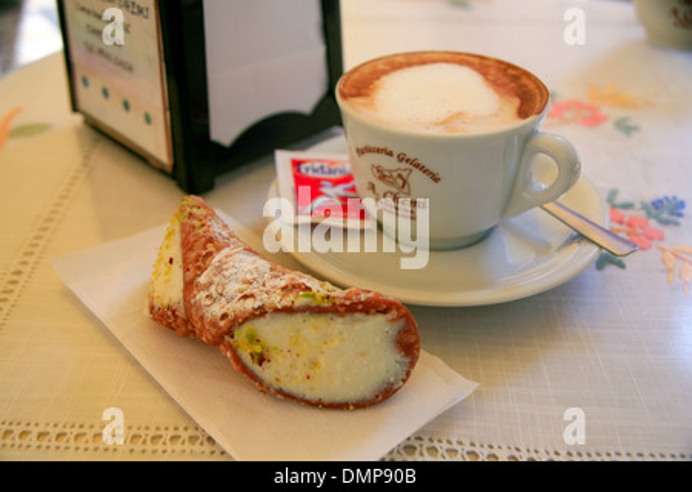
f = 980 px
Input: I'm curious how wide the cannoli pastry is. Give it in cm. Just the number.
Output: 4.3
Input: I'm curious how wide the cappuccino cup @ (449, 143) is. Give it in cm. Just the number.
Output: 8.8
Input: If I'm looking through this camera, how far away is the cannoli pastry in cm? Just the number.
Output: 36.9
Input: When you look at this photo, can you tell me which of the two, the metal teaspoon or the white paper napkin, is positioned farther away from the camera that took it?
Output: metal teaspoon
